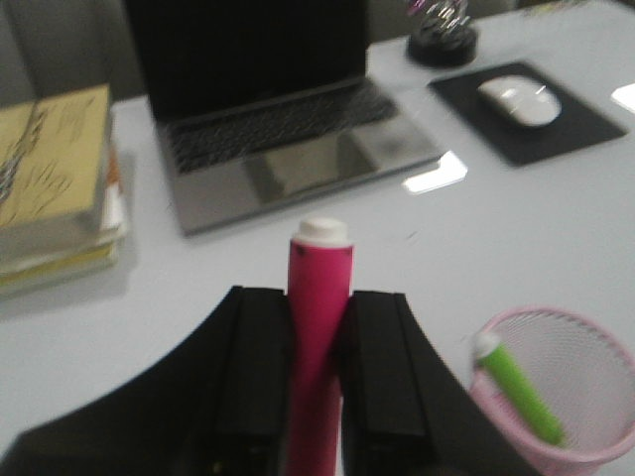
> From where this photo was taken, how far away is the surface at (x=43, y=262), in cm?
44.0 cm
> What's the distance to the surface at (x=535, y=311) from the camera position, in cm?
29.5 cm
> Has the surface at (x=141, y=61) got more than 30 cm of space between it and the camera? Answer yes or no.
yes
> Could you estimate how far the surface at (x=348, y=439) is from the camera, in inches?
3.5 in
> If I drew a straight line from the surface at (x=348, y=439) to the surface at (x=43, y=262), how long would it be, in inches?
17.0 in
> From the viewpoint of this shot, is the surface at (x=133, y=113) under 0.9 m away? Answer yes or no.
yes
